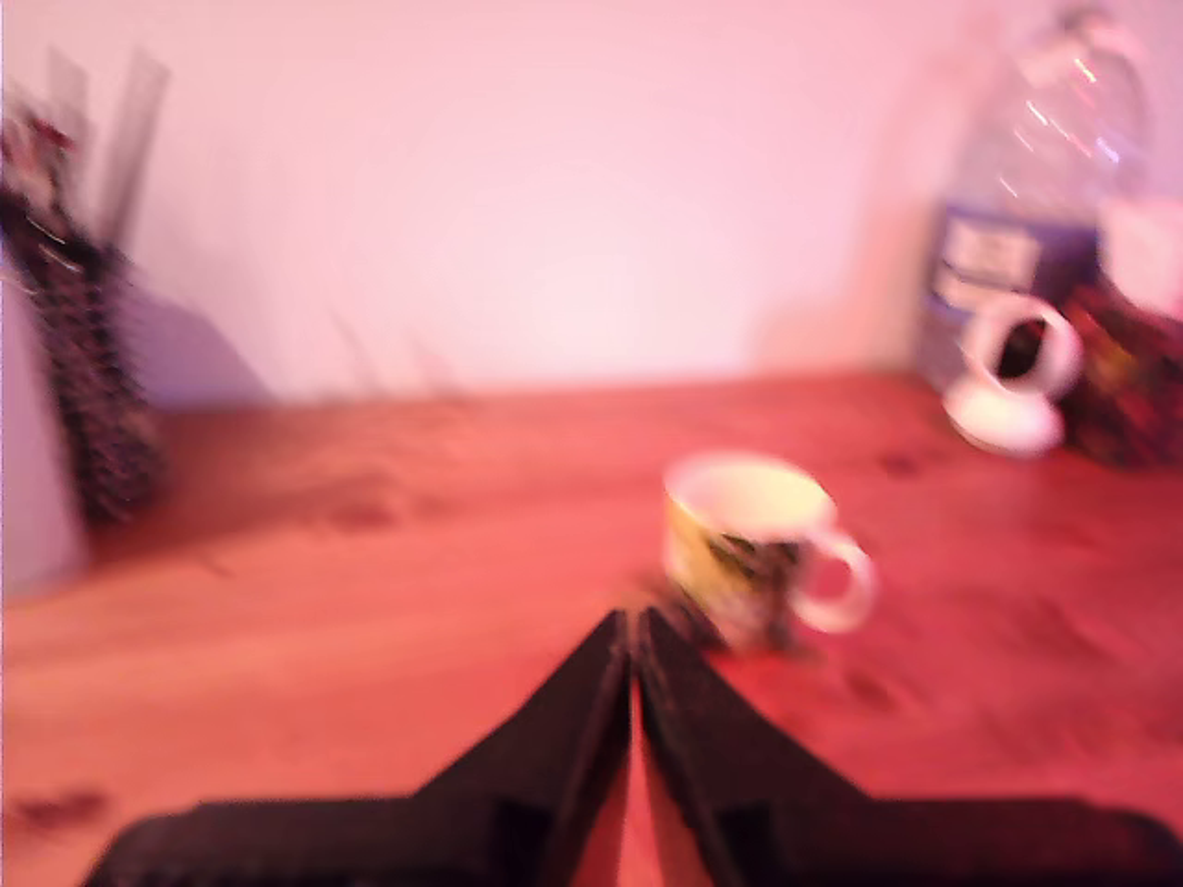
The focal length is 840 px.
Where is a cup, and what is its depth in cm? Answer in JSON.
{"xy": [721, 536], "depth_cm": 41.2}
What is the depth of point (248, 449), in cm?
64.0
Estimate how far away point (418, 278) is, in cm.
72.4
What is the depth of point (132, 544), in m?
0.514
